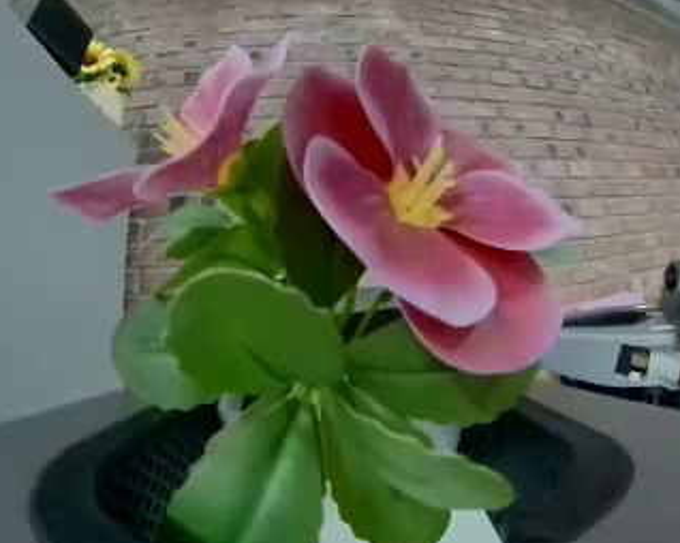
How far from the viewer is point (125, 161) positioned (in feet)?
1.883

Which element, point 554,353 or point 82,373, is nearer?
point 554,353

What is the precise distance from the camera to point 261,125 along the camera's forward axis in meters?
0.720

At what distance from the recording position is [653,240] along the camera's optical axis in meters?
0.779

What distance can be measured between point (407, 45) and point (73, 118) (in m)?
0.842

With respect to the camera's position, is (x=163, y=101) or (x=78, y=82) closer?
(x=78, y=82)

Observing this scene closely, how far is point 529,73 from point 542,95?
0.085 metres

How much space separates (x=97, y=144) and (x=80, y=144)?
0.163ft

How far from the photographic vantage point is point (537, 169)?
0.765 meters

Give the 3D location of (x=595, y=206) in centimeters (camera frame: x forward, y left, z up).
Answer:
(77.0, -74.1, 16.5)

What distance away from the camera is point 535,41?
2.694 feet

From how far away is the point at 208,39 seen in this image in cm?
73.4

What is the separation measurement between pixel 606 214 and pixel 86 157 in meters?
1.258

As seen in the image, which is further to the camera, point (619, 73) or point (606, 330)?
point (619, 73)

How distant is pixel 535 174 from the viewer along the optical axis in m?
0.763

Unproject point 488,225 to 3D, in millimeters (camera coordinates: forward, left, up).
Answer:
(73, -36, 10)

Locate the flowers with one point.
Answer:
[398, 204]

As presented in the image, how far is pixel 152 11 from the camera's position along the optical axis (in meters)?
0.731
